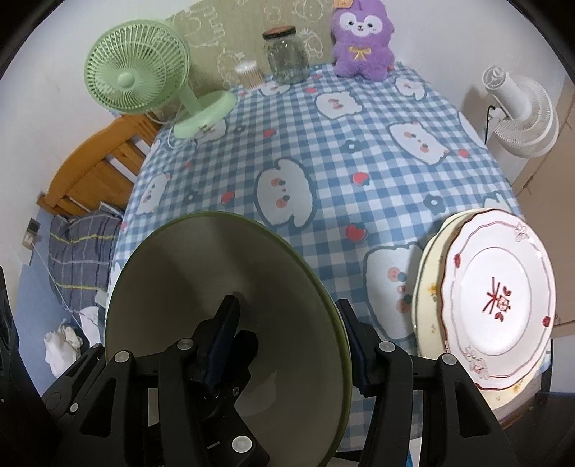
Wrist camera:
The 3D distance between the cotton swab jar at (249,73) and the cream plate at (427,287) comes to twenty inches.
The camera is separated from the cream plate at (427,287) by six inches.
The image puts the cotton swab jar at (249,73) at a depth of fifteen inches.
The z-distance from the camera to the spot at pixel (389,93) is thirteen inches.
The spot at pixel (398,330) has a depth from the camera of seven inches.
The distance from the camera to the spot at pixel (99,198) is twenty-eight inches.
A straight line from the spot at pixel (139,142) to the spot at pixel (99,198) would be sixteen inches long.
